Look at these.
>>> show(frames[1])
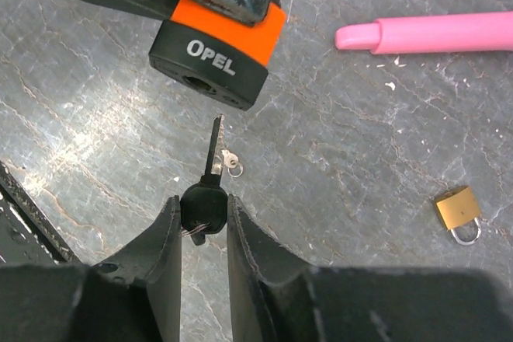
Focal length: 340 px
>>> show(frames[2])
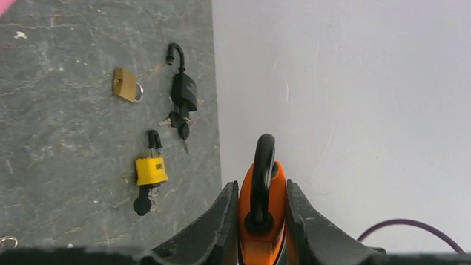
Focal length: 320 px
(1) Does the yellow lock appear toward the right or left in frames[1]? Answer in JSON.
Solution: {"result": "right"}
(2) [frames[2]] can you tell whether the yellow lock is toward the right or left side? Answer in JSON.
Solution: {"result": "left"}
